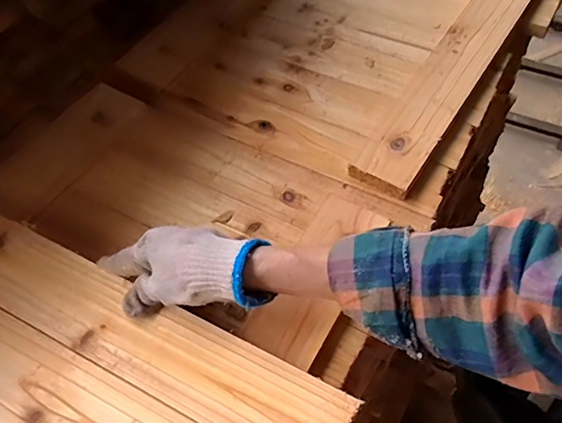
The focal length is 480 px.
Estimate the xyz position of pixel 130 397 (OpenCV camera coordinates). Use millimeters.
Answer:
(-119, 149, 391)

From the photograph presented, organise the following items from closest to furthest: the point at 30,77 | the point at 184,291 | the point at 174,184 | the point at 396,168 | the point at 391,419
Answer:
1. the point at 184,291
2. the point at 396,168
3. the point at 174,184
4. the point at 30,77
5. the point at 391,419

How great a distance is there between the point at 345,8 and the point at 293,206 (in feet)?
1.170

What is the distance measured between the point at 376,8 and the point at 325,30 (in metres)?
0.089

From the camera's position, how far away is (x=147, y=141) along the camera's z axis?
593 millimetres

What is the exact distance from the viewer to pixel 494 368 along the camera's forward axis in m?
0.324

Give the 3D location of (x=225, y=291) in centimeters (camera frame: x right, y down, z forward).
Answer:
(-4.1, 6.2, 37.5)

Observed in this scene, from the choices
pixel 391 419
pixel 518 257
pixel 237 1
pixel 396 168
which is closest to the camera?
pixel 518 257

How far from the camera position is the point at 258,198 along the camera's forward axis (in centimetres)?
53.3

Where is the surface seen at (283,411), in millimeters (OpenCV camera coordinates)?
(3, 156, 369)

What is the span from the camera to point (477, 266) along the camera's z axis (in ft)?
1.030

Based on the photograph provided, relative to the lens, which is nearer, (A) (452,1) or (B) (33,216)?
(B) (33,216)

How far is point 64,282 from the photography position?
459 mm

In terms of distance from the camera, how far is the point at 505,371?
1.055ft

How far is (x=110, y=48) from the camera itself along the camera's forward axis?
2.356ft

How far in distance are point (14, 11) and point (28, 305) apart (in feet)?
1.148

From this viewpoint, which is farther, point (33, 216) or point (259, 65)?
point (259, 65)

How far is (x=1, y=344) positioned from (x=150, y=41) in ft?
1.421

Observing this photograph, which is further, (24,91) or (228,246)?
(24,91)

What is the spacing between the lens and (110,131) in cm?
59.9

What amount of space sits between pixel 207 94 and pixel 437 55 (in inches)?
11.80

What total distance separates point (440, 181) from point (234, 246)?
257mm

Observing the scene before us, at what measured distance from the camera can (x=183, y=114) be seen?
2.029 ft
